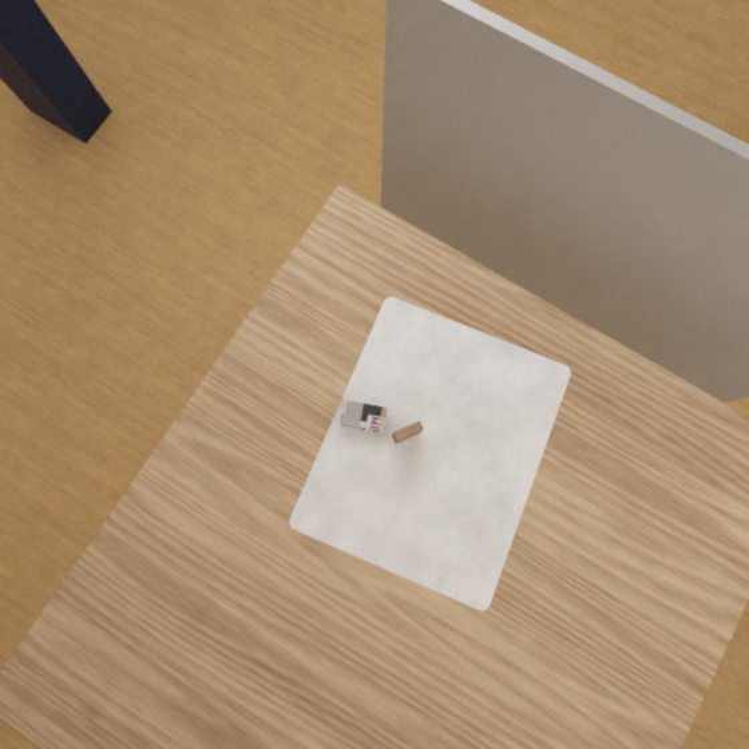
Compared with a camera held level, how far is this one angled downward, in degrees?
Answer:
Approx. 79 deg
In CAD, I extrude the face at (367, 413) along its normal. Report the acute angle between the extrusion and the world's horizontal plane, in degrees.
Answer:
Approx. 90 deg
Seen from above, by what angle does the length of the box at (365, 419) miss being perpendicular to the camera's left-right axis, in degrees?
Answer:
Approx. 81 deg
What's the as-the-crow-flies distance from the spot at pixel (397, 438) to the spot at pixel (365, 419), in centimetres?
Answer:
Approx. 8 cm
